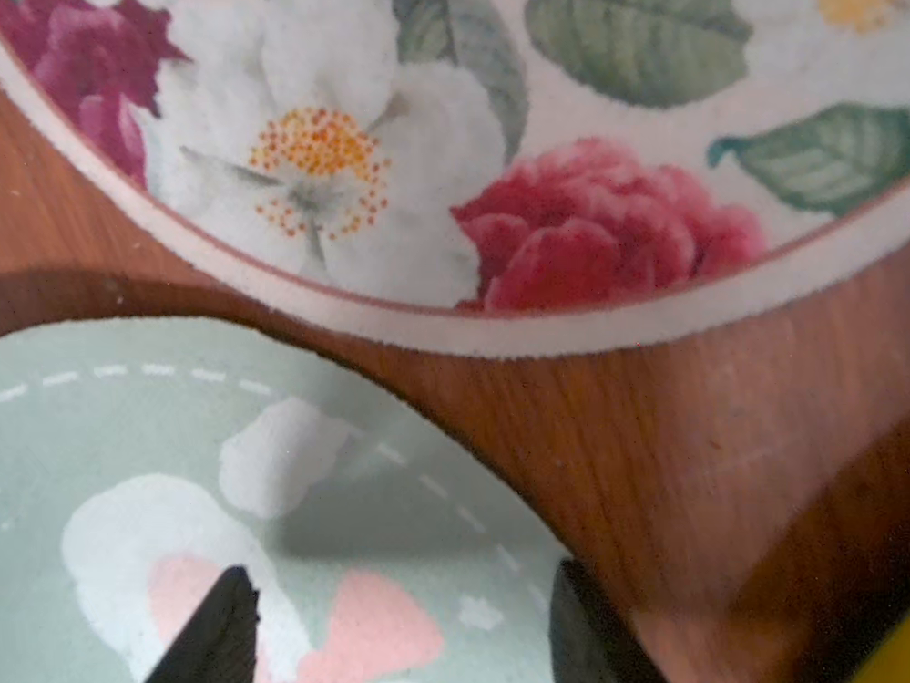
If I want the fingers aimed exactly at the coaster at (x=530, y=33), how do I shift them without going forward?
Right: 1.5 cm; up: 7.7 cm
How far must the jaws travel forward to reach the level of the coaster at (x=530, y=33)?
2.0 cm
